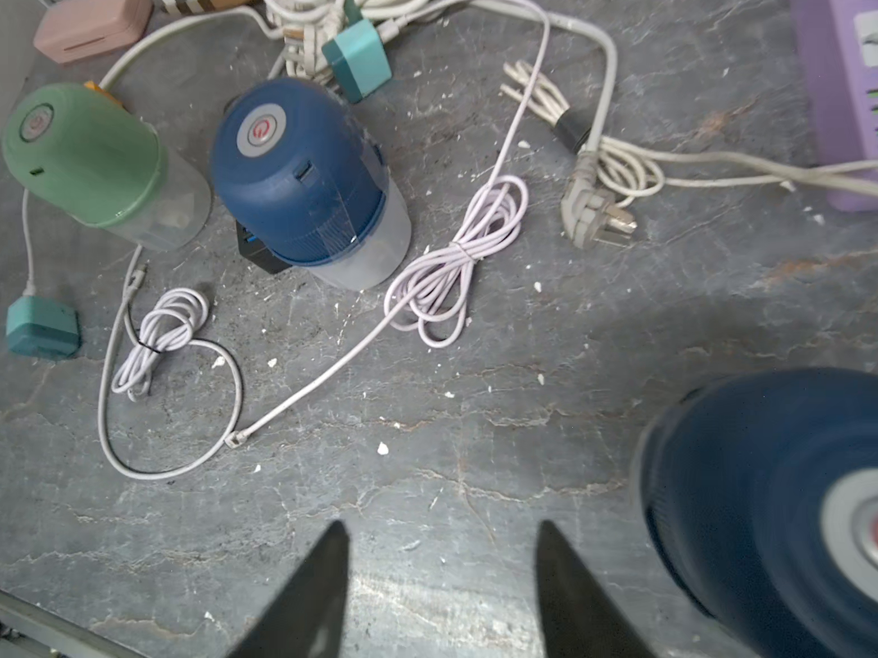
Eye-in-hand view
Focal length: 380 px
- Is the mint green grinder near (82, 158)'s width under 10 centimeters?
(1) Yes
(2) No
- (1) Yes
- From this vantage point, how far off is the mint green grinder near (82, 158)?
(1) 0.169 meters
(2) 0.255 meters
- (2) 0.255 meters
